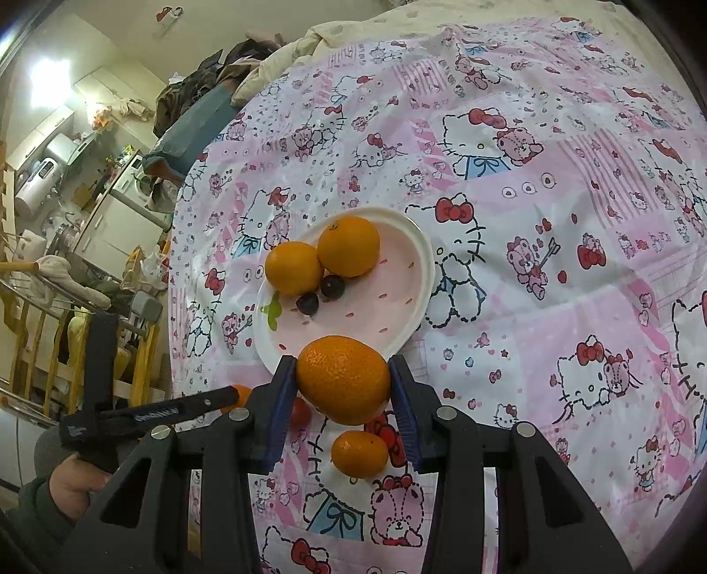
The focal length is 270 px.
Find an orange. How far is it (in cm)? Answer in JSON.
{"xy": [342, 375], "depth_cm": 9.9}
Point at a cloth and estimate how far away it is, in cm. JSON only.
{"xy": [565, 319], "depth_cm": 15.5}
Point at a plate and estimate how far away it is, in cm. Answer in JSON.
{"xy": [381, 305], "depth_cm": 24.9}
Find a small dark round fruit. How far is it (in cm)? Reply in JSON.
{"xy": [308, 303], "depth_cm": 27.5}
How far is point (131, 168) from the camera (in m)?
1.91
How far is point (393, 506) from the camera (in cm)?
15.8
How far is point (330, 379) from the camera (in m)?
0.10
